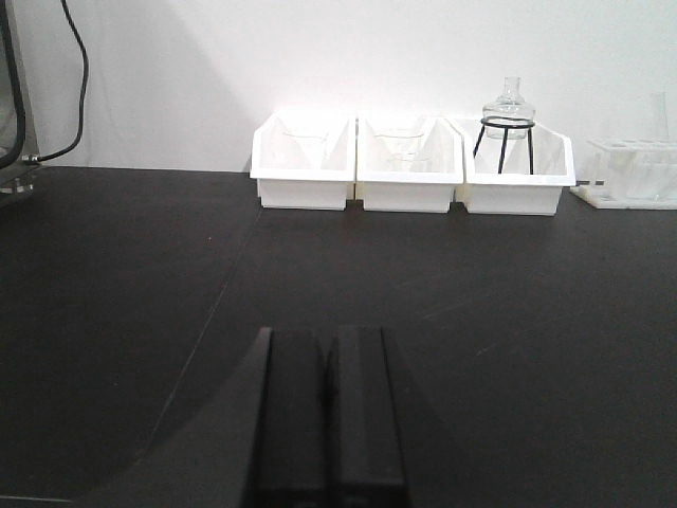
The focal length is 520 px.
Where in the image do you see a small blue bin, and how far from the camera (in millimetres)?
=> No small blue bin in view, so I can't say.
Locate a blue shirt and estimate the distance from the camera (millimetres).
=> I don't see a blue shirt.
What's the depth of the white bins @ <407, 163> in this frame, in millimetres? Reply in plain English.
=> The scene depth at the white bins @ <407, 163> is 906 mm.
